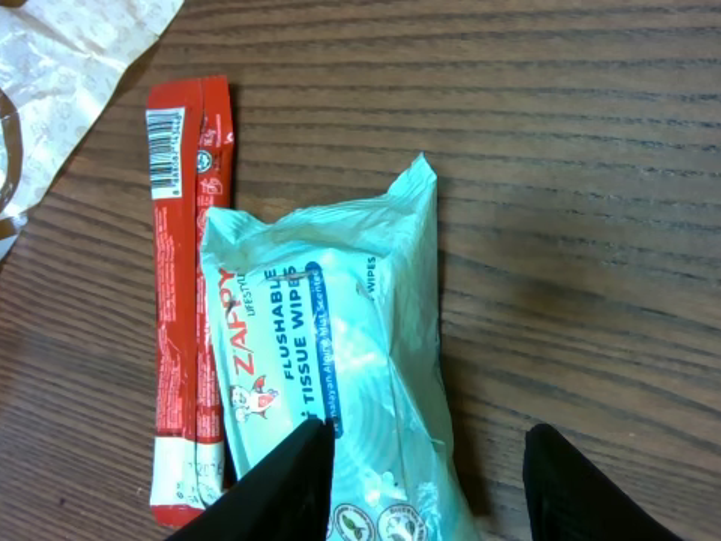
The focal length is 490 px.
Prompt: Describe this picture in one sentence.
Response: A packet of Zappy flushable tissue wipes lies beside slim stick-shaped packaging on a table, with two dark gripper fingers at the bottom and a piece of patterned wrapping in the top left corner.

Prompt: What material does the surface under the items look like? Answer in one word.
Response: Wood

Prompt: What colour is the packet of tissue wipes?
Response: Light turquoise

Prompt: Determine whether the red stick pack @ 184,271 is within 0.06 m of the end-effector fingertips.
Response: no

